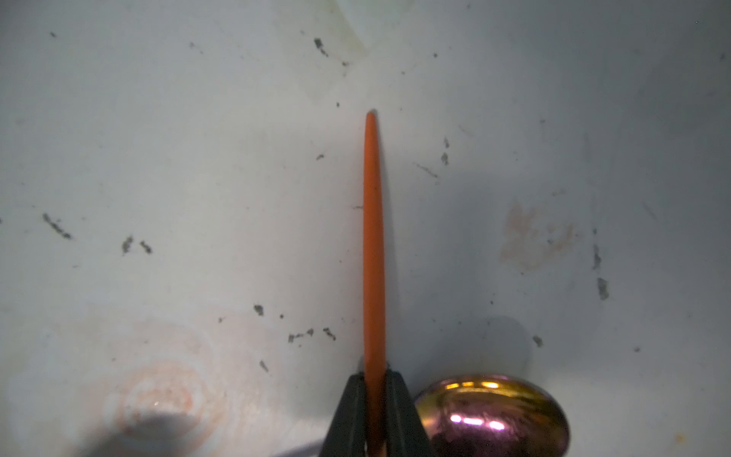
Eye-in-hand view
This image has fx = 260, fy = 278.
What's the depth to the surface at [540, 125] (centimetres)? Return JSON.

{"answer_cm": 9.7}

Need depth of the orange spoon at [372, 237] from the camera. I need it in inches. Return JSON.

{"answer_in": 3.5}

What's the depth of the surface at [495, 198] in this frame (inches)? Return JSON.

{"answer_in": 3.9}

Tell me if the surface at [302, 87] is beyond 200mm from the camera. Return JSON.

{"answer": false}

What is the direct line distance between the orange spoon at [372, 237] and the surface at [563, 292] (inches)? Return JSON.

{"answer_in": 3.2}

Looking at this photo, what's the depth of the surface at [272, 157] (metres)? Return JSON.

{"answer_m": 0.090}

